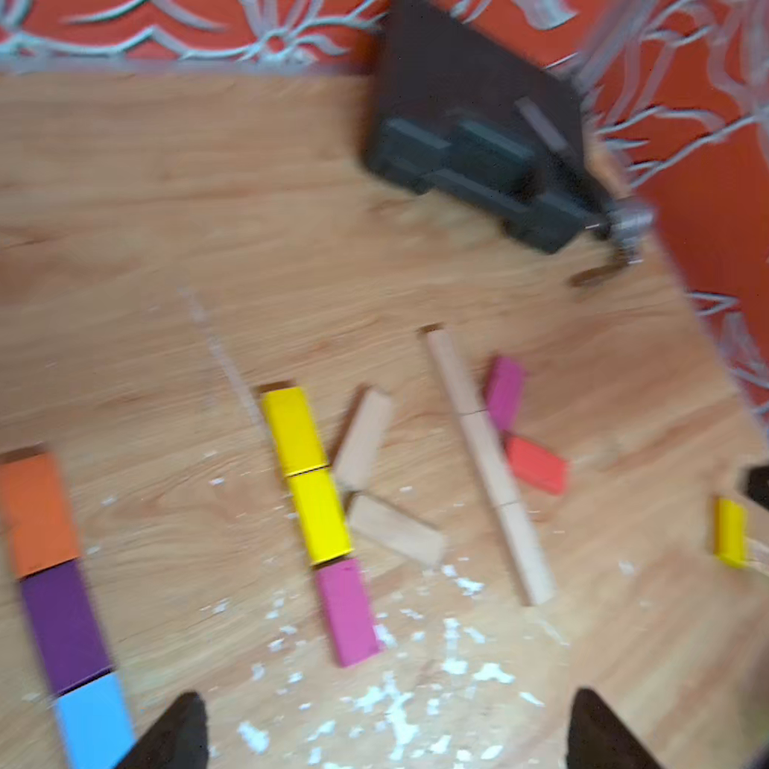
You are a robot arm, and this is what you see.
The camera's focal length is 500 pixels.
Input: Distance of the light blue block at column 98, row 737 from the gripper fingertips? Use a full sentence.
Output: The gap between the jaw tips and the light blue block at column 98, row 737 is about 24.4 centimetres.
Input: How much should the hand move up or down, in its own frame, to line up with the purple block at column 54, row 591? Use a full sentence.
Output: For the arm to point straight at the purple block at column 54, row 591, its up/down shift in the end effector's frame is 10.8 centimetres down.
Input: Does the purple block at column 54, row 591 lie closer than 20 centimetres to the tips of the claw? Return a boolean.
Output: False
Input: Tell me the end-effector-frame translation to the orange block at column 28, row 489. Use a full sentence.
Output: The hand-frame displacement from the fingertips to the orange block at column 28, row 489 is 20.4 centimetres left, 6.7 centimetres down and 17.7 centimetres forward.
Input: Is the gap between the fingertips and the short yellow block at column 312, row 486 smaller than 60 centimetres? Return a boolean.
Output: True
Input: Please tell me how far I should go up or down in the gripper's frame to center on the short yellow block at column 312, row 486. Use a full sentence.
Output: The gripper's vertical error to the short yellow block at column 312, row 486, expressed in its own frame, is 10.1 centimetres down.
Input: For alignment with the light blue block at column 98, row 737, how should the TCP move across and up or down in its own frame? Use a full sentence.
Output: Aligning the claw with the light blue block at column 98, row 737 in the tool frame takes 15.1 centimetres left and 16.2 centimetres down.
